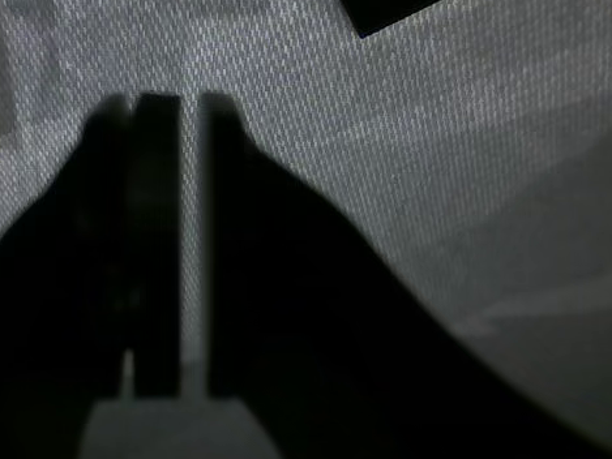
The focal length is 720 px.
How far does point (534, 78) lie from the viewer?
1.679ft

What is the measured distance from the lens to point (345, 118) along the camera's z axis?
1.661 ft

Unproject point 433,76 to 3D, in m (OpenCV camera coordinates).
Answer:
(0.085, -0.105, 0.496)

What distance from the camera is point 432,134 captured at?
1.736ft

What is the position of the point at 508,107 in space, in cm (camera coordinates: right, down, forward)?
(14.1, -8.8, 52.4)

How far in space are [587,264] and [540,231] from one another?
0.067 meters

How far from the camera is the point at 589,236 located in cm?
62.7

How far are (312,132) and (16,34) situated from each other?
21.1 cm

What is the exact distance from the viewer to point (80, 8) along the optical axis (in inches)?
16.55

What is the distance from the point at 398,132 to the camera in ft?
1.714

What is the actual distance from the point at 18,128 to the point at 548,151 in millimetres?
387

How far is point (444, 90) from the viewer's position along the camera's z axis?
1.656 feet

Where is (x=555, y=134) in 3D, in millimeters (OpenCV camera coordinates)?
(181, -71, 548)

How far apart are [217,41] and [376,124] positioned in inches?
5.22

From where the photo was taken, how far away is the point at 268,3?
17.36 inches

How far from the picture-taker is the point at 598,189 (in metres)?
0.593
